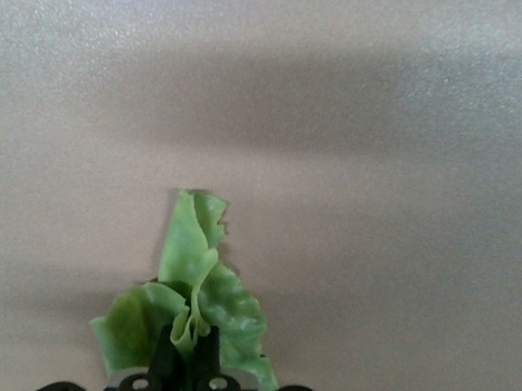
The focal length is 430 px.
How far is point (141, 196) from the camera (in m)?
0.149
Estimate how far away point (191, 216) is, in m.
0.147
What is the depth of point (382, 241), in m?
0.153
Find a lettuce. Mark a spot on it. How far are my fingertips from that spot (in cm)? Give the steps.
Where the fingertips would meet: at (189, 365), depth ~ 16.4 cm
Lettuce: at (197, 294), depth ~ 14.9 cm
Forward = object depth - fingertip depth = 14.9 - 16.4 = -1.5 cm
Right of the fingertips ~ 0.4 cm
Down from the fingertips ~ -3.0 cm
Straight-line distance = sqrt(forward**2 + right**2 + down**2) = sqrt((-1.5)**2 + 0.4**2 + (-3.0)**2) = 3.4 cm
